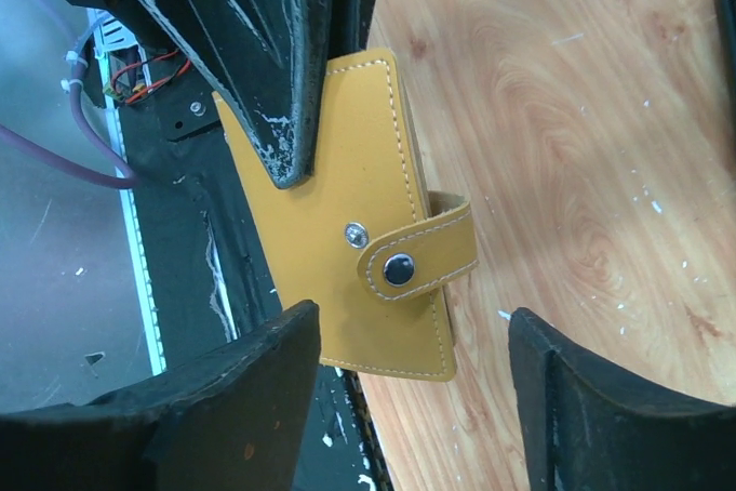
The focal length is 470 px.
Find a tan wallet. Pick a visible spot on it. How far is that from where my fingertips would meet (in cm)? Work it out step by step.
Where the fingertips would meet: pixel (413, 313), depth ≈ 14.9 cm
Tan wallet: pixel (374, 280), depth ≈ 12.8 cm
Ahead = object depth - fingertip depth = 12.8 - 14.9 = -2.1 cm
Right of the fingertips ≈ -1.0 cm
Down from the fingertips ≈ -1.2 cm
Distance = √(ahead² + right² + down²) = √((-2.1)² + (-1.0)² + (-1.2)²) = 2.6 cm
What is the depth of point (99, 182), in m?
0.271
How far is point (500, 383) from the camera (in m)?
0.277
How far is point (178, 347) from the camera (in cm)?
31.6
